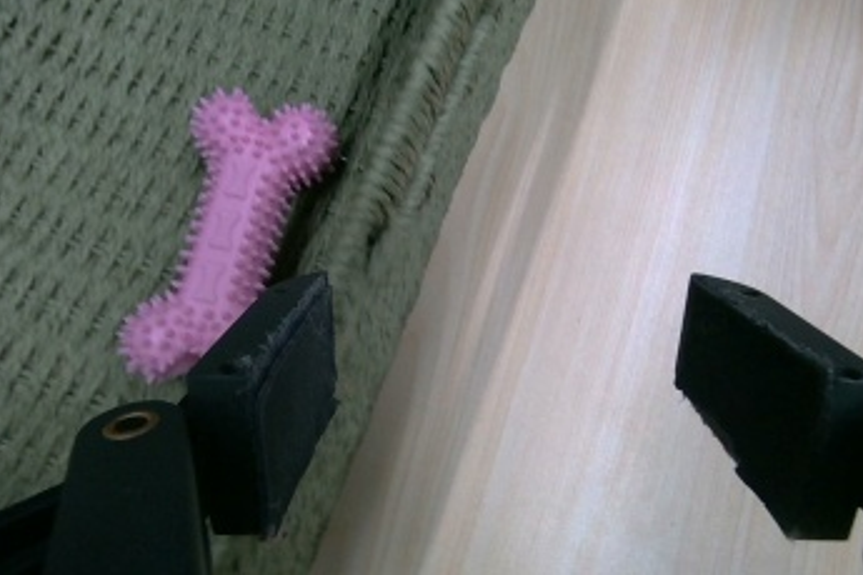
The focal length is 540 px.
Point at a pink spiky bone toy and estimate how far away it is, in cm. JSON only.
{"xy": [231, 233], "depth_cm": 20.1}
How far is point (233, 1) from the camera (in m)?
0.254
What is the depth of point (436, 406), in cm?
22.3
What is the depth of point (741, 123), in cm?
25.6
